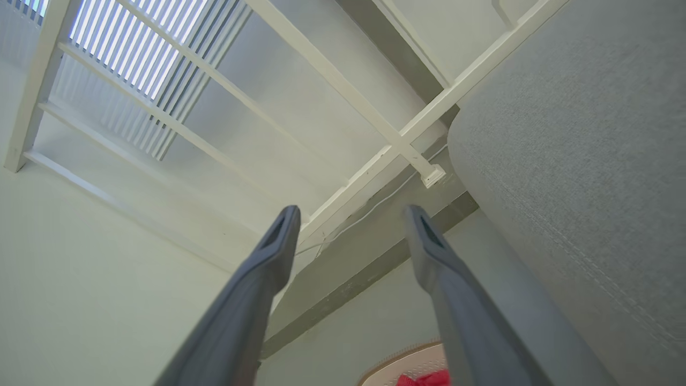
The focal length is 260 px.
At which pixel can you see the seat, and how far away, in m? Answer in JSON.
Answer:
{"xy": [579, 134], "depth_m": 0.234}

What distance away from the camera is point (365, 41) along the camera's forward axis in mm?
860

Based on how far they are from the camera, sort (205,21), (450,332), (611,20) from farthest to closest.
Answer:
1. (205,21)
2. (611,20)
3. (450,332)

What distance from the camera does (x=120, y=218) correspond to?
0.886 m

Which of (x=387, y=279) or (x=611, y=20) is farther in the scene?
(x=387, y=279)

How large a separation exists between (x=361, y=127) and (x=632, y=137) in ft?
2.790

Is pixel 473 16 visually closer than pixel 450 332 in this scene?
No

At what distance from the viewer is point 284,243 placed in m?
0.089

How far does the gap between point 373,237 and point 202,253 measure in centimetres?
64.9

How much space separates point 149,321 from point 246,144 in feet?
2.387

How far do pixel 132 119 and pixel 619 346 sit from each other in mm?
1221

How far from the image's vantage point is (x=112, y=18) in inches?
28.23

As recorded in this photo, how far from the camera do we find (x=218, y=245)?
103.6cm

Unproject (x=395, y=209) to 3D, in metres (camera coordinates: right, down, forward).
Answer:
(0.182, 0.059, 0.894)

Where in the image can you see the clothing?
[423,379]

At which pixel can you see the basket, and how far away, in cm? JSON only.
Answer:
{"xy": [412, 361], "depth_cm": 47.3}

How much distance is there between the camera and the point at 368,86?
930 mm

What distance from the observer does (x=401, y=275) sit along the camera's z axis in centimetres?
78.9

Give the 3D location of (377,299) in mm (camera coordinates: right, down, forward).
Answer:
(106, 331, 806)

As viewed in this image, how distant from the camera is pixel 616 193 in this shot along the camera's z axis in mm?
187
